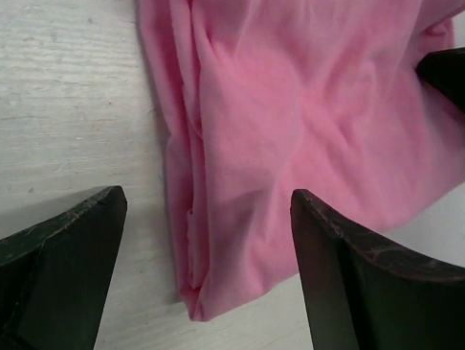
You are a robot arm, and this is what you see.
Tell me whether the jaws would still fall short of the pink cloth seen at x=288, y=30 once pushed 2.6 cm along their axis. Yes or no? -> Yes.
To center the gripper on the pink cloth, go left or right? -> Right.
